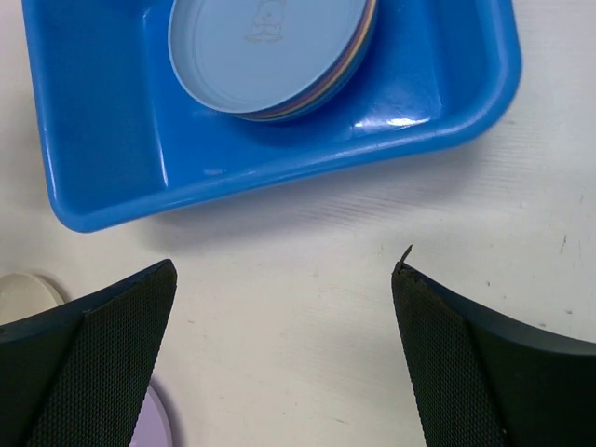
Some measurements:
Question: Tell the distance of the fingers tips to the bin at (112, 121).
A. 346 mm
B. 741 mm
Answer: A. 346 mm

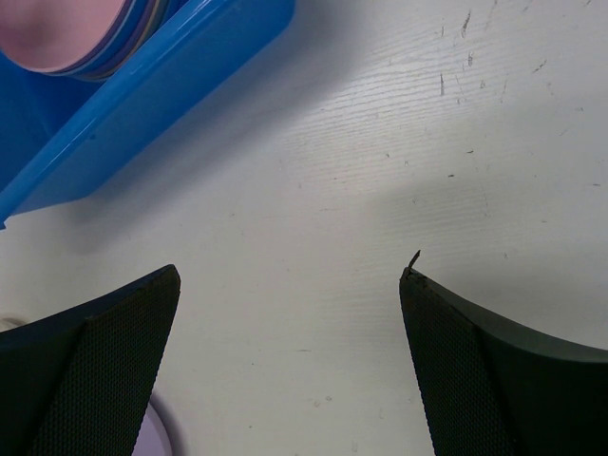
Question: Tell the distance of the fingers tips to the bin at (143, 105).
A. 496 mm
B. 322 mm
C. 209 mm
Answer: C. 209 mm

